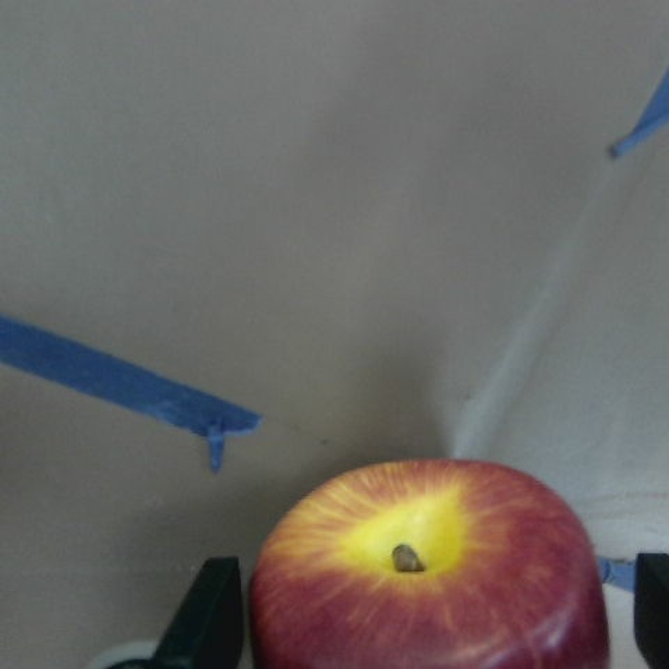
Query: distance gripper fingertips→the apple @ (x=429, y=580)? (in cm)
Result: about 4.1 cm
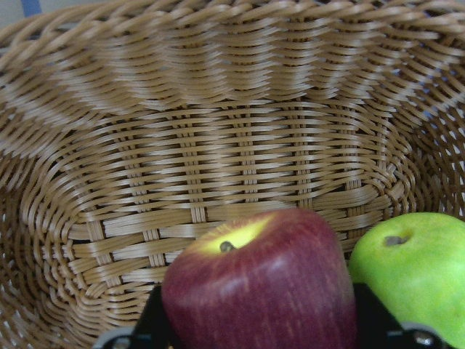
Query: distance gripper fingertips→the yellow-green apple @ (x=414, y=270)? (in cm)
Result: about 7.6 cm
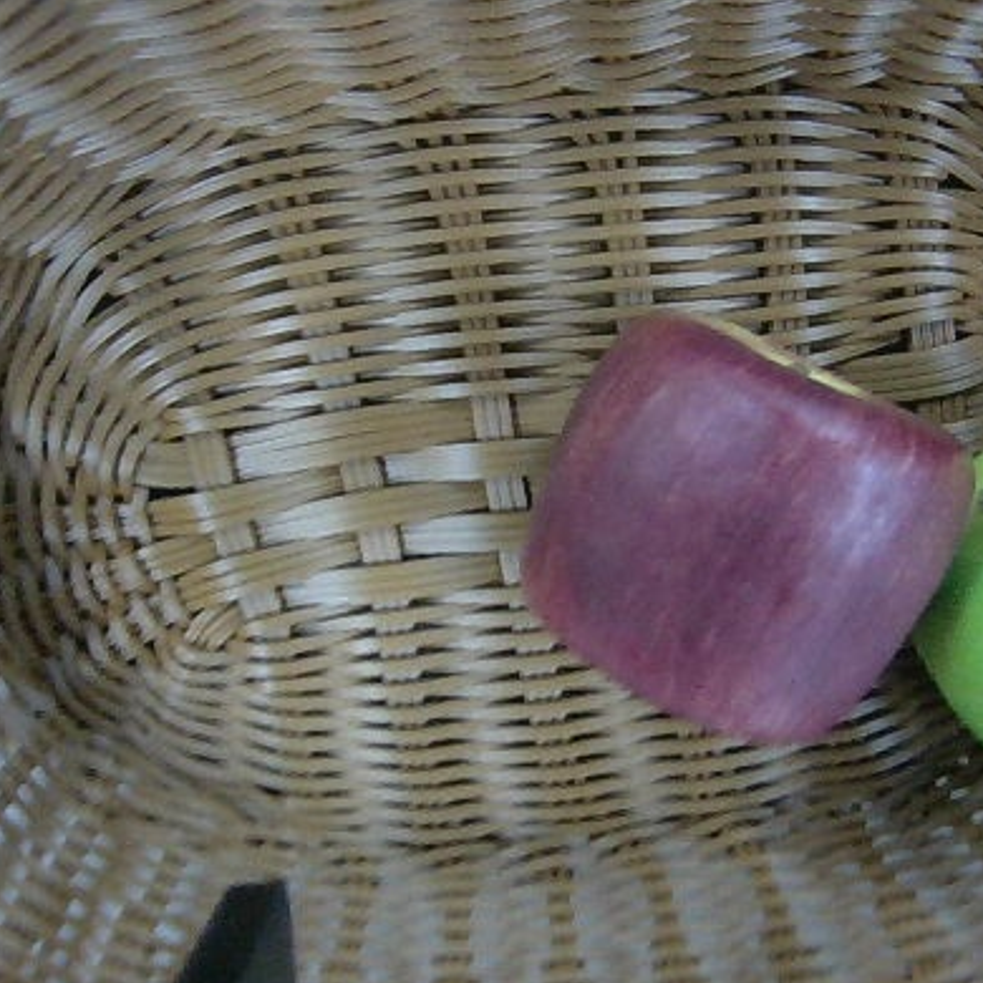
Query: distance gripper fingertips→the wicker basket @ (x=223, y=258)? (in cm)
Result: about 15.9 cm
